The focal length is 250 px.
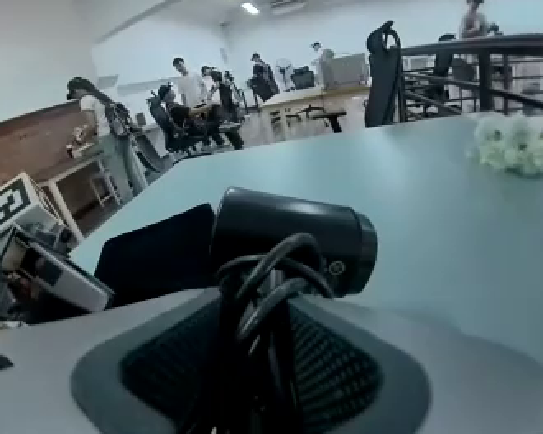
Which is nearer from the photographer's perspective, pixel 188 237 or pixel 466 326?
pixel 466 326

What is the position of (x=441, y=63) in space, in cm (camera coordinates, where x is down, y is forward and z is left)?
(-159.0, 211.4, -190.4)

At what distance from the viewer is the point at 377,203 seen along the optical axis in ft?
1.361

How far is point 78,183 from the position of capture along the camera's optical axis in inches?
100.57

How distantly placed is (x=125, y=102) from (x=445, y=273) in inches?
158.74

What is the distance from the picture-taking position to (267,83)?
3.919 meters

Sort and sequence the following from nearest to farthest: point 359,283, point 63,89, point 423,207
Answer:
point 359,283 → point 423,207 → point 63,89

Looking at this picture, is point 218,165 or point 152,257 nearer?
point 152,257

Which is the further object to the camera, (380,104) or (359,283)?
(380,104)

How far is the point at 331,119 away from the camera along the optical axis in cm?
161.6

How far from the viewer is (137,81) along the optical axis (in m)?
3.181

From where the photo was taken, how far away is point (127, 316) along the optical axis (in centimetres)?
7.6

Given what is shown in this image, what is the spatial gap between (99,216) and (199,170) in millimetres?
2530

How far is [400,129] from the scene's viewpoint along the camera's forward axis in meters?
0.708

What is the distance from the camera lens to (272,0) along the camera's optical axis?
454.6 centimetres

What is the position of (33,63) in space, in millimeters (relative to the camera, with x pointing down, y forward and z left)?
(-1571, 1682, 2591)

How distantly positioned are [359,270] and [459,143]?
59.6 centimetres

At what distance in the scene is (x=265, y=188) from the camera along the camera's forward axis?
56.2 centimetres

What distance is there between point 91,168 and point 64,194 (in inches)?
19.82

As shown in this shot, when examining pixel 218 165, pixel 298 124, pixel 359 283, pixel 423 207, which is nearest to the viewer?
pixel 359 283

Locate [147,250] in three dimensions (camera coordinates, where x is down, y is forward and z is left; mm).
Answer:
(67, 424, 224)

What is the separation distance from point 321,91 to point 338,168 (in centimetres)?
180.6

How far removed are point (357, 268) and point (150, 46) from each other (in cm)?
477.3
